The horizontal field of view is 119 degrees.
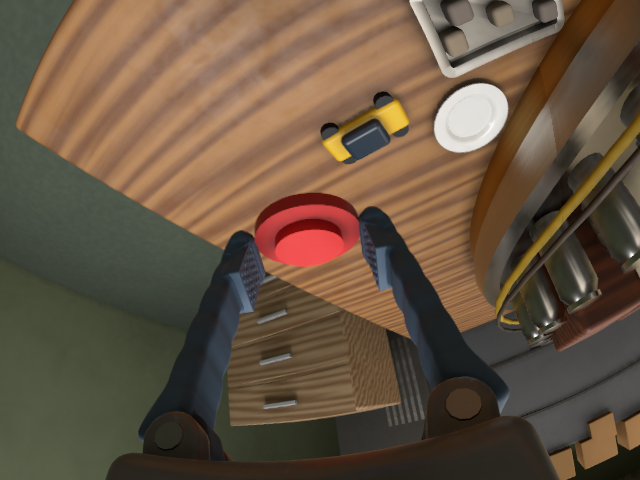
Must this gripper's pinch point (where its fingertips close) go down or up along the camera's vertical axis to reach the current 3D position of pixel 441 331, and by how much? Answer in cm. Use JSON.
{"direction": "down", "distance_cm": 2.5}

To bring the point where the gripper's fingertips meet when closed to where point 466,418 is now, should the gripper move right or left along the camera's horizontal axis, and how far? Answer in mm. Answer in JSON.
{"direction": "right", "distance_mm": 39}

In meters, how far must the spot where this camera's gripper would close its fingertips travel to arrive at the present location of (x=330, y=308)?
1.396

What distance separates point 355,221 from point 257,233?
5.3 centimetres

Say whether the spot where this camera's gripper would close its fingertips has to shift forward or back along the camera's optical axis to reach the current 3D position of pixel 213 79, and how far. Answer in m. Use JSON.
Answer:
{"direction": "forward", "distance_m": 0.164}

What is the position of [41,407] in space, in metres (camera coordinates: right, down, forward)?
(-2.103, 1.265, 1.400)

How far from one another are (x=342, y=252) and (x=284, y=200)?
57mm

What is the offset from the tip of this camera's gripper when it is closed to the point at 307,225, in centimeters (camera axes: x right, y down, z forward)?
(0.0, -1.0, -2.2)

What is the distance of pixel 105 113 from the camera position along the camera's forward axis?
337 mm

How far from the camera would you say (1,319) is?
4.575 ft

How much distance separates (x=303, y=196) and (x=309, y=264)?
49 millimetres

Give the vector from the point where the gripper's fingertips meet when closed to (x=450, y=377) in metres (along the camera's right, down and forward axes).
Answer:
(0.041, 0.034, -0.104)

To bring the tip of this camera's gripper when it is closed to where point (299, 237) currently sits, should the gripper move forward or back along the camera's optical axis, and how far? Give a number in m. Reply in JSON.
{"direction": "back", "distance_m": 0.019}

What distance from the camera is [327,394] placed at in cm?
132.9

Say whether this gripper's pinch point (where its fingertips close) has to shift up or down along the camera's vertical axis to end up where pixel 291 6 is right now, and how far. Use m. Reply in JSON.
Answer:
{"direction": "up", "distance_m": 0.266}

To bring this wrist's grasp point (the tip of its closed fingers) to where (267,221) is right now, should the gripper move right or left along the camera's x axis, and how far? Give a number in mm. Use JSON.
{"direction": "left", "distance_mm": 21}

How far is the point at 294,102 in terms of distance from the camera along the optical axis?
0.390 m

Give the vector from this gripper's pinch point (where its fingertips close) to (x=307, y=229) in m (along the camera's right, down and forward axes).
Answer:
(0.000, -0.008, -0.023)

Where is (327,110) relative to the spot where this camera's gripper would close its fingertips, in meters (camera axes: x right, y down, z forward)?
(0.016, -0.185, 0.231)

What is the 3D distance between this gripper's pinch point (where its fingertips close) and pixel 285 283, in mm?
1626
